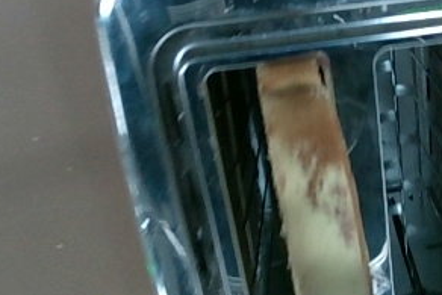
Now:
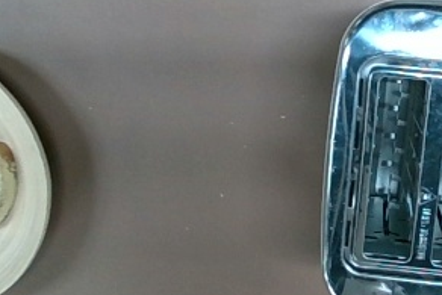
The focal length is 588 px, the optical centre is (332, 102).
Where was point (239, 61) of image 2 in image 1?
[12, 36]
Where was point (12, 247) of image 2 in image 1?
out of view
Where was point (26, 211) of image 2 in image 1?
out of view
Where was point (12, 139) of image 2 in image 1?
out of view
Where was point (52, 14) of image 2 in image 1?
out of view
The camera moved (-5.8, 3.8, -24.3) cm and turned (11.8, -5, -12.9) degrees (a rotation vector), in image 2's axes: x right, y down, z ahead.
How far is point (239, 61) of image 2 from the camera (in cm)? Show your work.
In image 1: (12, 36)
Lens distortion: small
Without the rotation = (12, 36) rotated by (-11.8, 5, 12.9) degrees = (87, 96)
Shift in x = 87 - 239 = -152 px
Pixels from centre = 87 - 332 = -245 px
Depth = (focal length * move right - pixels from centre * move ahead) / shift = (588 * (-5.8) - (-245) * (-24.3)) / (-152) = (-3410.4 - 5953.5) / (-152) = -9363.9 / (-152) = 61.6 cm
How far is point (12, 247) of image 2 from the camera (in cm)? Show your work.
In image 1: out of view, so can't triangulate
Depth ≈ 62.6 cm
